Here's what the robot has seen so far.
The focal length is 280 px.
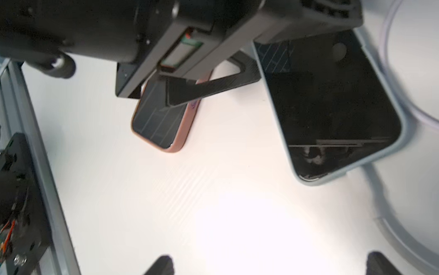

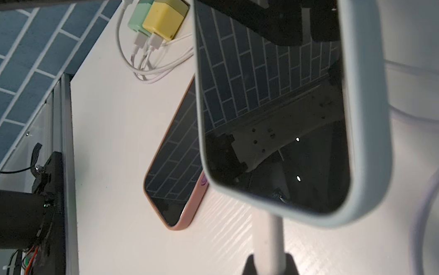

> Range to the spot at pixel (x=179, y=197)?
24.1 centimeters
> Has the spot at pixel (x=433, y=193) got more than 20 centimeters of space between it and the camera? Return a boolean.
False
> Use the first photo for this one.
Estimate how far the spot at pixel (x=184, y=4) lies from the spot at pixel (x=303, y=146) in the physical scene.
11.8 centimeters
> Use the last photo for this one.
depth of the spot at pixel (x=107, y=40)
49.4 centimeters
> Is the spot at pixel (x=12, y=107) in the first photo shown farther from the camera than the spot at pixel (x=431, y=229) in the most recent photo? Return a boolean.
True
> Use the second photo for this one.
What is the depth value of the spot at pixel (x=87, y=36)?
55.9 centimeters
